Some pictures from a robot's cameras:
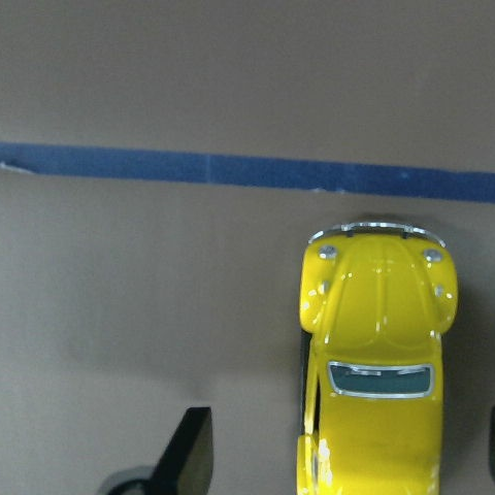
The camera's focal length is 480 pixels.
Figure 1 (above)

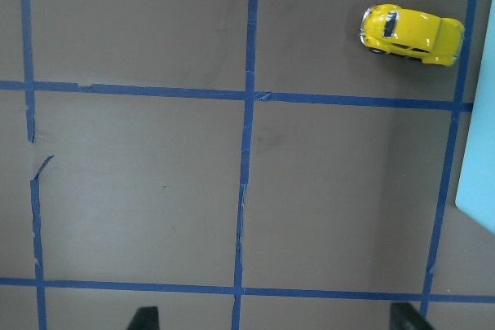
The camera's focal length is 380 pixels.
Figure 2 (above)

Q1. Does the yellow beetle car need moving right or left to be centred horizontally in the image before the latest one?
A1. left

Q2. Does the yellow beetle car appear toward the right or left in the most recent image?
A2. right

